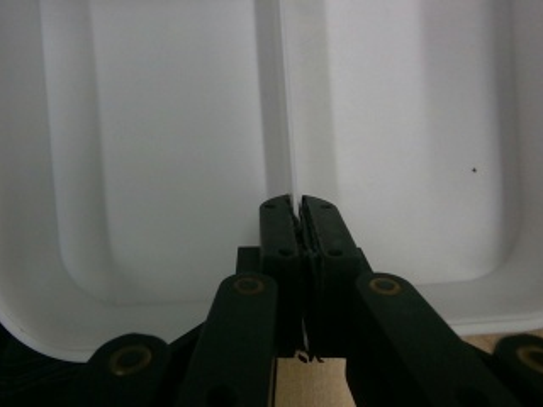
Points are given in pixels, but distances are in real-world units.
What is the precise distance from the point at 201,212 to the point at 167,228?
0.055 feet

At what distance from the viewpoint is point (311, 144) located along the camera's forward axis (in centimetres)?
15.8

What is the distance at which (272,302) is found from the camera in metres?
0.07

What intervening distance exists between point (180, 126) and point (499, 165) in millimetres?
138

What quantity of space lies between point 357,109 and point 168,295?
11.6 centimetres

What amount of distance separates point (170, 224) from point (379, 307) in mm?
115

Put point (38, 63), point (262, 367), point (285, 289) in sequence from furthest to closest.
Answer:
point (38, 63)
point (285, 289)
point (262, 367)

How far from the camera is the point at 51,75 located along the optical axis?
15.7 centimetres

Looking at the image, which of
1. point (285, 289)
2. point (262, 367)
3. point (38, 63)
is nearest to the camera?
point (262, 367)

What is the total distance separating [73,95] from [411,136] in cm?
14.7

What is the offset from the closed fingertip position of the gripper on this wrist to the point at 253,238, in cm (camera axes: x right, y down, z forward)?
(-1.4, 0.7, 4.9)

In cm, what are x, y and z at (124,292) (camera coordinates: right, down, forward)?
(-6.6, 4.0, 16.3)

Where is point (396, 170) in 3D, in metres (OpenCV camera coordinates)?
(0.054, -0.014, 0.160)

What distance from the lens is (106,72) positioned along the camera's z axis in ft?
0.51

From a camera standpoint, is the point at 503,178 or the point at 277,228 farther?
the point at 503,178

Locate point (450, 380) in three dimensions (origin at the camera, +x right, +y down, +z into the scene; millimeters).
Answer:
(25, 24, 51)

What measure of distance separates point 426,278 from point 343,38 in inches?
4.27

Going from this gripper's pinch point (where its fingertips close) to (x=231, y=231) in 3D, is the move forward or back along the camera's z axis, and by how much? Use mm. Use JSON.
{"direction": "forward", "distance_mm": 49}

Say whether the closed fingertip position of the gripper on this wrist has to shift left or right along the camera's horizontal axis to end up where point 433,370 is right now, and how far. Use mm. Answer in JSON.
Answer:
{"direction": "right", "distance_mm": 17}

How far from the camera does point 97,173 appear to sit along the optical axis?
0.526ft

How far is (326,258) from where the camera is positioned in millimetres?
79

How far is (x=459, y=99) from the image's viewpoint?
0.16 m

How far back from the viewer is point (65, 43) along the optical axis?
0.509ft

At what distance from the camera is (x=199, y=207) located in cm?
16.2

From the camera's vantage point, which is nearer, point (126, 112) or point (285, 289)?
point (285, 289)

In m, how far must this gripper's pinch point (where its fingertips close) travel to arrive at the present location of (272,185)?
0.05

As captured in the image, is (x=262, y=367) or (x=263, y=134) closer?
(x=262, y=367)
